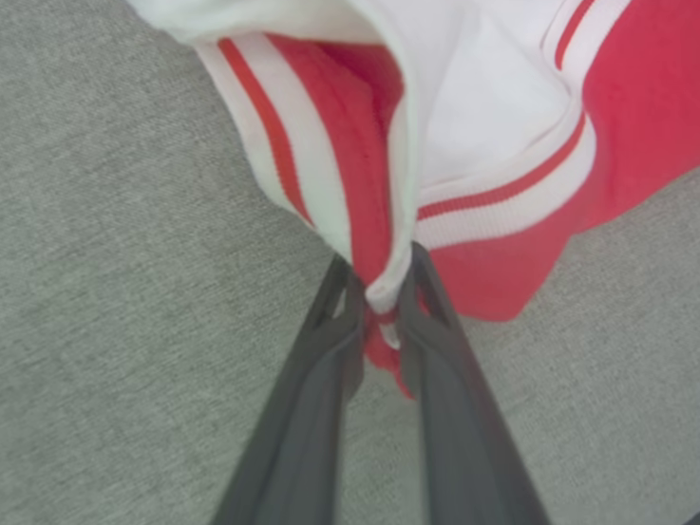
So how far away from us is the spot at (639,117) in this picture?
14.1cm.
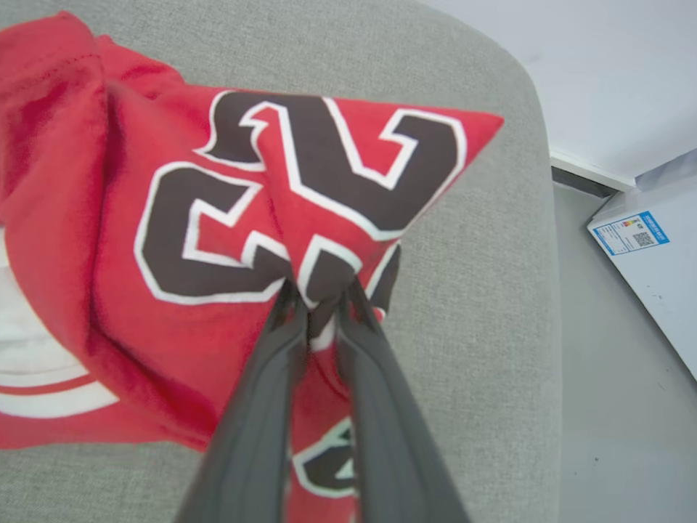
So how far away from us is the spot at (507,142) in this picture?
28.5cm.
